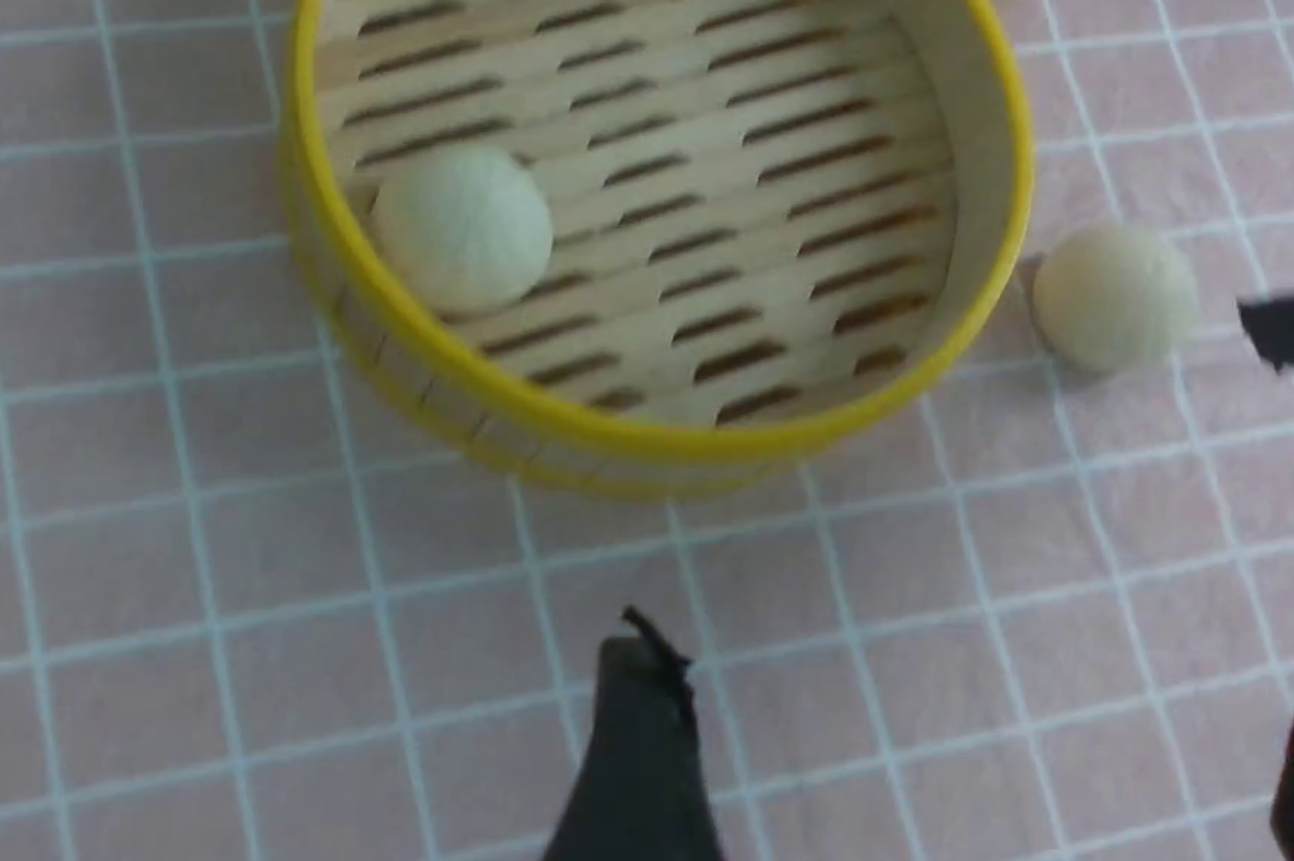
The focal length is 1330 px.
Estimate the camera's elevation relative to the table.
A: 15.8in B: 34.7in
A: 15.8in
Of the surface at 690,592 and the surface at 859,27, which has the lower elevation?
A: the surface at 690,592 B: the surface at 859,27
A: the surface at 690,592
